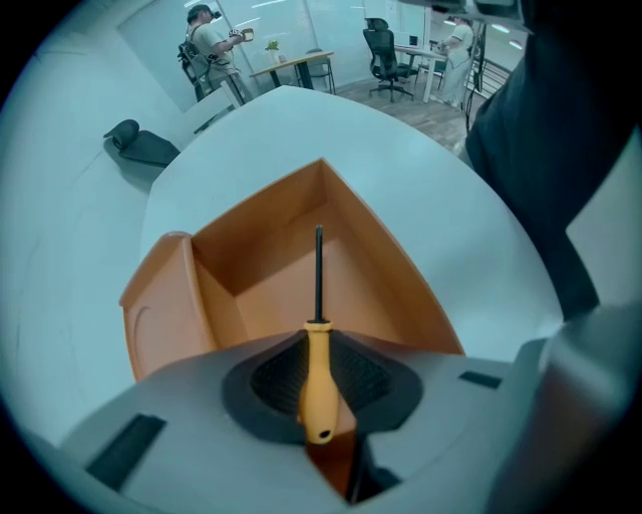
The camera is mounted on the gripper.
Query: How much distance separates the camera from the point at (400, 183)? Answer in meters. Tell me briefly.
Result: The camera is separated from the point at (400, 183) by 0.154 m.
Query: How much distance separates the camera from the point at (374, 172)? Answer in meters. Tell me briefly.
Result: The camera is separated from the point at (374, 172) by 0.165 m.
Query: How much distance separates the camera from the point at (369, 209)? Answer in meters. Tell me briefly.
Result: The camera is separated from the point at (369, 209) by 0.102 m.
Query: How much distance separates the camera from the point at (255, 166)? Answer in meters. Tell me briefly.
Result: The camera is separated from the point at (255, 166) by 0.212 m.
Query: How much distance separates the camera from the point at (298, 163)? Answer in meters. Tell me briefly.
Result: The camera is separated from the point at (298, 163) by 0.193 m.
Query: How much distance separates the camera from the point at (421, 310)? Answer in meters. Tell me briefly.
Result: The camera is separated from the point at (421, 310) by 0.094 m.
